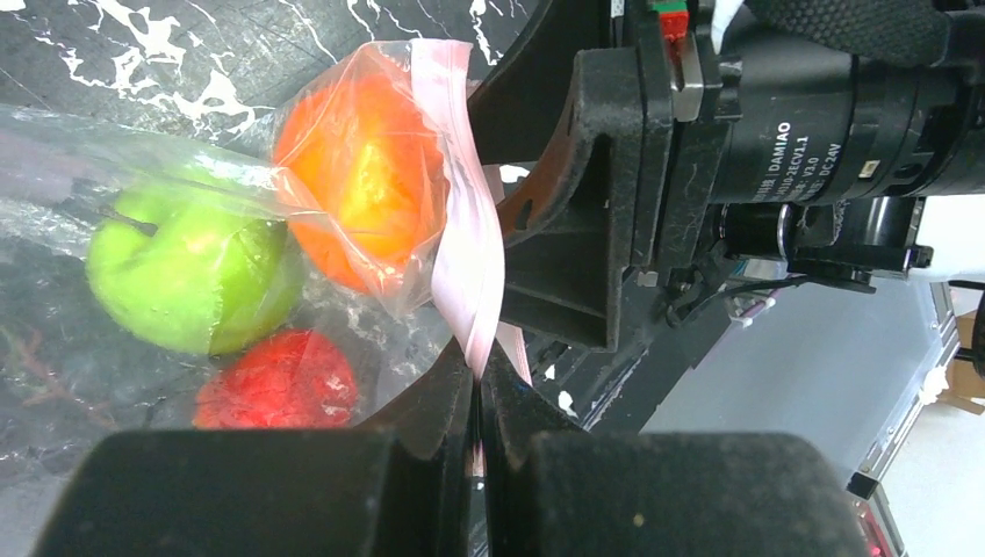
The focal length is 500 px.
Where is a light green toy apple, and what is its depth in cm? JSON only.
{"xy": [193, 263], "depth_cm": 19.6}
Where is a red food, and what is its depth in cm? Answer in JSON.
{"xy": [288, 388], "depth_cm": 22.0}
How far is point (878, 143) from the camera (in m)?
0.124
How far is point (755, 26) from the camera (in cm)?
12.5
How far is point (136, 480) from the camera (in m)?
0.031
